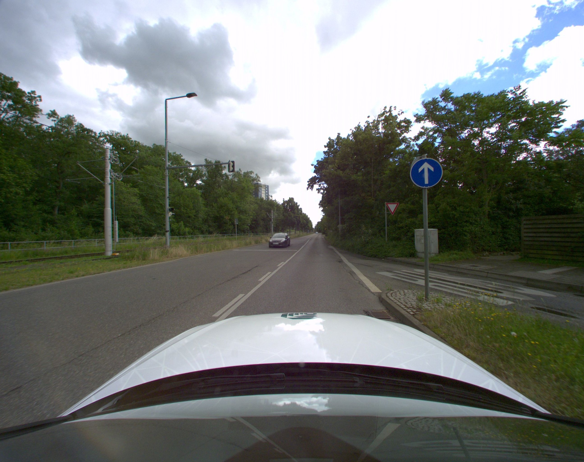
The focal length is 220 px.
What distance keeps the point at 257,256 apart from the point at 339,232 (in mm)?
9936

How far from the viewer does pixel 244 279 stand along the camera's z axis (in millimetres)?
7212

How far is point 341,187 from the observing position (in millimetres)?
19582

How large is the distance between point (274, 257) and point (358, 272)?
641 cm

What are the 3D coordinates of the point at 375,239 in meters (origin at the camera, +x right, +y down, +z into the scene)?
(5.37, 0.63, 14.81)

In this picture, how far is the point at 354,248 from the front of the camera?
659 inches

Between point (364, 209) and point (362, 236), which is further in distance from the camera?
point (364, 209)

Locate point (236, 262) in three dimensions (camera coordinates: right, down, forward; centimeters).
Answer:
(-316, 170, 1169)

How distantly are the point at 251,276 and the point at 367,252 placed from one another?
9185 mm

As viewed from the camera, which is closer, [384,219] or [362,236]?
[362,236]

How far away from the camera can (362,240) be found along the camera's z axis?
15.1 m

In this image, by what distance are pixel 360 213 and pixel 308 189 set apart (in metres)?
8.51

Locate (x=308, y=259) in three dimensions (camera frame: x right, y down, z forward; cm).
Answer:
(71, 167, 1239)

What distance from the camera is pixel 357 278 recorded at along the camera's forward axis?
7.21m

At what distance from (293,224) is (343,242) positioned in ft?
127

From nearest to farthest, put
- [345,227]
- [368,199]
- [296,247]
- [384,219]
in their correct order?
1. [384,219]
2. [345,227]
3. [368,199]
4. [296,247]

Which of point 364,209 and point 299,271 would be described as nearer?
point 299,271

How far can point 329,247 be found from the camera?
2237 cm

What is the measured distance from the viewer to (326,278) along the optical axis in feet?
23.7

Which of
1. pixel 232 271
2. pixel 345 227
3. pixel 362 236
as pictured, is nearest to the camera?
pixel 232 271

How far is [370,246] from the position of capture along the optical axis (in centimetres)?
1407

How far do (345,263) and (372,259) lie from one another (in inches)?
91.5

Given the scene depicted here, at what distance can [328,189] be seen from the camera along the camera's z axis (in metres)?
25.5
